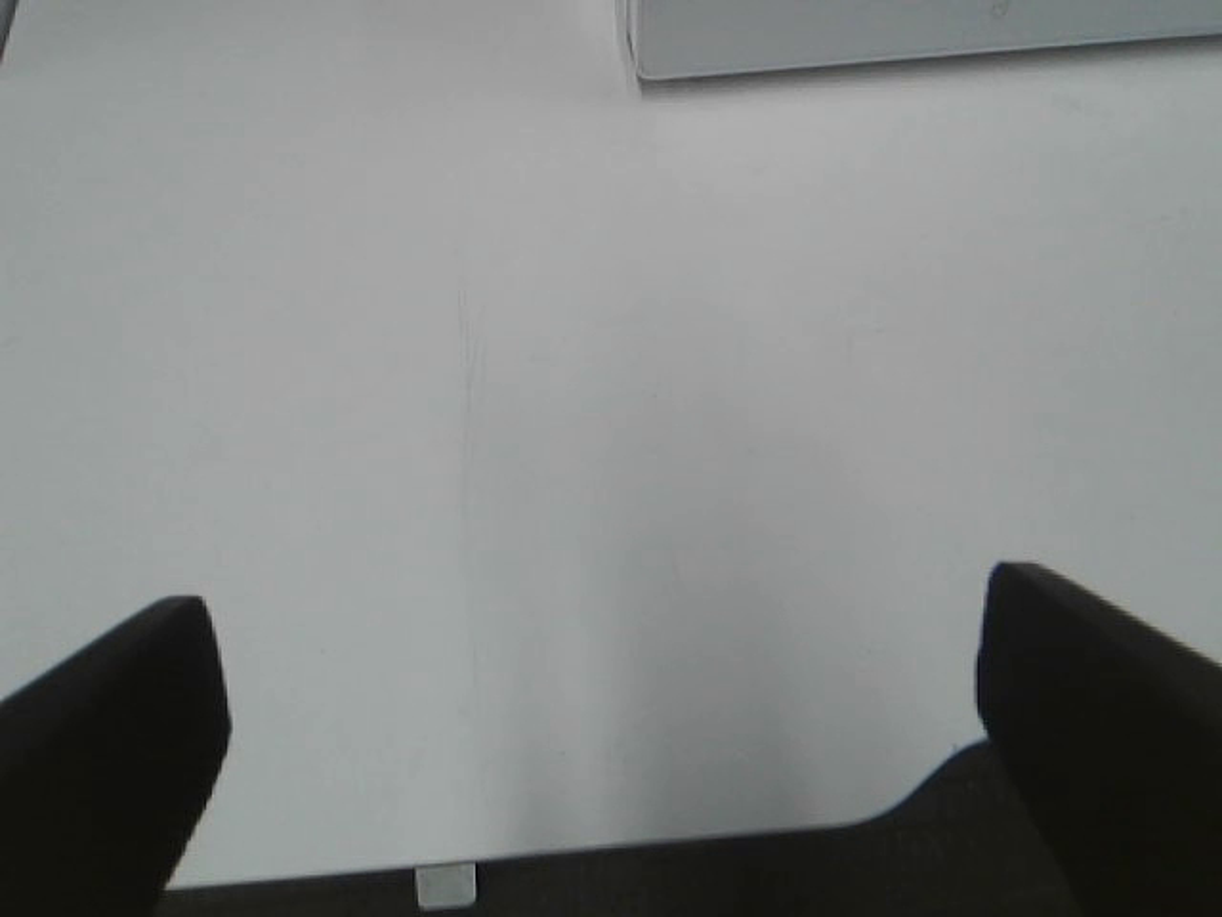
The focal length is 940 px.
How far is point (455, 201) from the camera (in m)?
0.488
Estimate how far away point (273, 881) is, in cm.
34.3
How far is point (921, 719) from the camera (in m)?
0.358
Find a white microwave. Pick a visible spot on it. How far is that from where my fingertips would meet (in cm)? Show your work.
Where the fingertips would meet: pixel (606, 664), depth: about 12.1 cm
White microwave: pixel (680, 39), depth: about 46.0 cm
Forward = object depth - fingertip depth = 46.0 - 12.1 = 33.9 cm
Right of the fingertips: about 3.6 cm
Down from the fingertips: about -21.5 cm
Straight-line distance = sqrt(forward^2 + right^2 + down^2) = sqrt(33.9^2 + 3.6^2 + (-21.5)^2) = 40.3 cm
